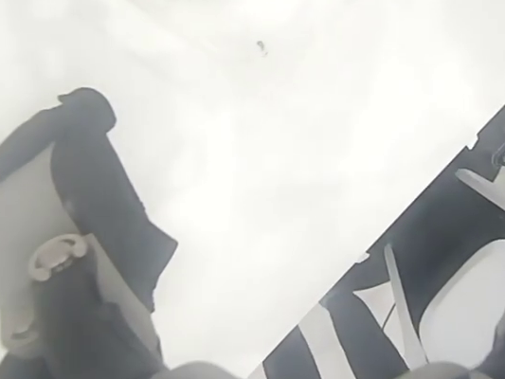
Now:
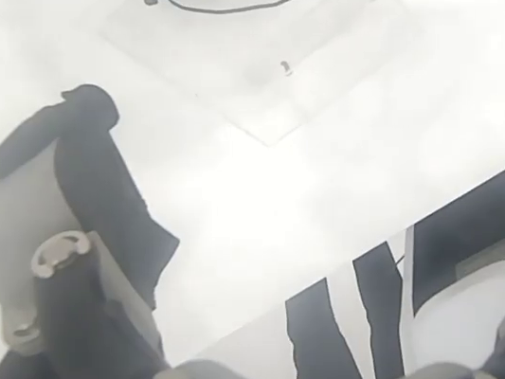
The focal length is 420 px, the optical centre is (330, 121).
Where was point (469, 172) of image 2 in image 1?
[439, 149]
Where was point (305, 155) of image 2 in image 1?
[289, 142]
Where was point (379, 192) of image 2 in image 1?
[362, 180]
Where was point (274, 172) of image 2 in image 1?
[261, 165]
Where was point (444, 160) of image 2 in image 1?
[415, 136]
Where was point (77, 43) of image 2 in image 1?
[67, 30]
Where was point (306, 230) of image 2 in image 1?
[299, 235]
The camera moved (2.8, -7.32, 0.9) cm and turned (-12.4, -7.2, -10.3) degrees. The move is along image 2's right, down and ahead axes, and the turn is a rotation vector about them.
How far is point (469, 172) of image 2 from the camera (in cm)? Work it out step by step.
In image 1: (439, 149)
Lens distortion: small
With the camera's turn undone = (439, 149) rotated by (12.4, 7.2, 10.3) degrees = (499, 82)
Disparity in y = 82 - 172 = -90 px
Pixels from centre = 82 - 121 = -39 px
Depth = (focal length × move down - pixels from centre × move ahead) / disparity = (420 × (-7.32) - (-39) × 0.9) / (-90) = (-3074.4 - (-35.1)) / (-90) = -3039.3 / (-90) = 33.8 cm
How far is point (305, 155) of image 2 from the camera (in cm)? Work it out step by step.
In image 1: (289, 142)
Lens distortion: small
With the camera's turn undone = (289, 142) rotated by (12.4, 7.2, 10.3) degrees = (347, 48)
Disparity in y = 48 - 155 = -107 px
Pixels from centre = 48 - 121 = -73 px
Depth = (focal length × move down - pixels from centre × move ahead) / disparity = (420 × (-7.32) - (-73) × 0.9) / (-107) = (-3074.4 - (-65.7)) / (-107) = -3008.7 / (-107) = 28.1 cm
